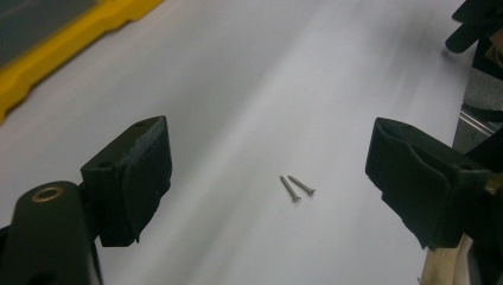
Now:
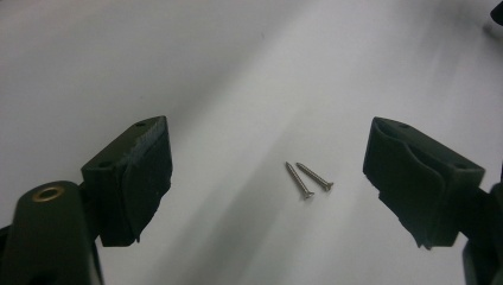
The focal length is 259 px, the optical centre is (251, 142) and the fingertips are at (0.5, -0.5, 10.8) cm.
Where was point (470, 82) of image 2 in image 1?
[427, 100]
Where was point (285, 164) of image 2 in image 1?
[280, 177]
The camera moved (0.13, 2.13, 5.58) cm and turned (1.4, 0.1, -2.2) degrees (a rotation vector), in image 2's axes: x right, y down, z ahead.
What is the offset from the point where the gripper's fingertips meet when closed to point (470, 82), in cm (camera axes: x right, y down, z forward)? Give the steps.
Same point in image 1: (427, 100)
Lens distortion: small
With the camera's turn undone = (427, 100) rotated by (-1.4, -0.1, 2.2) degrees = (427, 113)
Parallax in x = 427 - 470 = -43 px
Pixels from centre = 427 - 251 = 176 px
Depth = (focal length × move right - pixels from centre × move ahead) / parallax = (259 × 0.13 - 176 × 5.58) / (-43) = (33.67 - 982.08) / (-43) = -948.41 / (-43) = 22.1 cm
Right of the camera ≈ 18.9 cm
Down from the camera ≈ -5.2 cm
Offset = (right, down, depth) - fingertips = (18.9, -5.2, 22.1) - (0.5, -0.5, 10.8) = (18.4, -4.7, 11.3) cm
Between the fingers? no
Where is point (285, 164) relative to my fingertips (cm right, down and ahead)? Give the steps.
Same point in image 1: (280, 177)
Lens distortion: small
With the camera's turn undone = (280, 177) rotated by (-1.4, -0.1, 2.2) degrees = (278, 185)
Parallax in y = 185 - 164 = 21 px
Pixels from centre = 185 - 142 = 43 px
Depth = (focal length × move down - pixels from centre × move ahead) / parallax = (259 × 2.13 - 43 × 5.58) / 21 = (551.67 - 239.94) / 21 = 311.73 / 21 = 14.8 cm
Right of the camera = (x - centre x) × depth / focal length = (285 - 251) × 14.8 / 259 = 1.9 cm
Down from the camera = (y - centre y) × depth / focal length = (164 - 142) × 14.8 / 259 = 1.3 cm
Offset = (right, down, depth) - fingertips = (1.9, 1.3, 14.8) - (0.5, -0.5, 10.8) = (1.4, 1.8, 4.0) cm
Between the fingers? no
